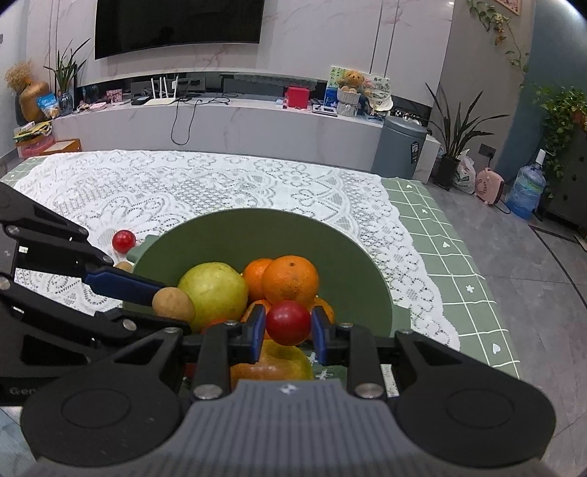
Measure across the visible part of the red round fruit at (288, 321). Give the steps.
True size ≈ 2.6 cm
Edge pixels: (288, 300), (288, 345)
Size in pixels = 345 - 300 = 45 px
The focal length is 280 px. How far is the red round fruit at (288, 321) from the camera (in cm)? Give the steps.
Depth = focal length * true size / size in pixels = 280 * 2.6 / 45 = 16.2 cm
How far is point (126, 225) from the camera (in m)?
0.347
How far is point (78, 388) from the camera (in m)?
0.044
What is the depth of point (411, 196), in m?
0.524
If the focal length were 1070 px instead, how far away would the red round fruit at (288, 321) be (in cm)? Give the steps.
Depth = focal length * true size / size in pixels = 1070 * 2.6 / 45 = 61.8 cm
